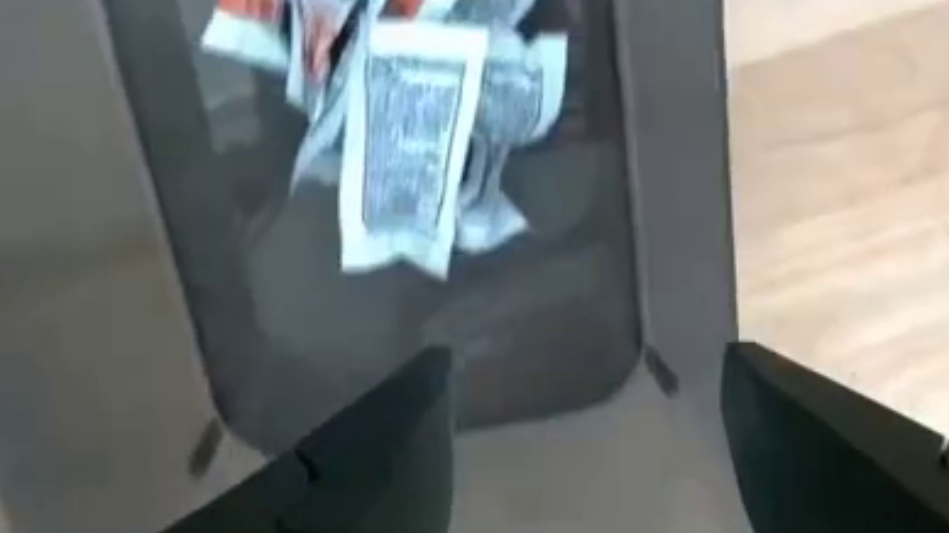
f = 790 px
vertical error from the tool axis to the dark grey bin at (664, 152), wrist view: up by 4 mm
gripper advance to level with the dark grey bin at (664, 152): 106 mm
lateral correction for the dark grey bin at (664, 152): right
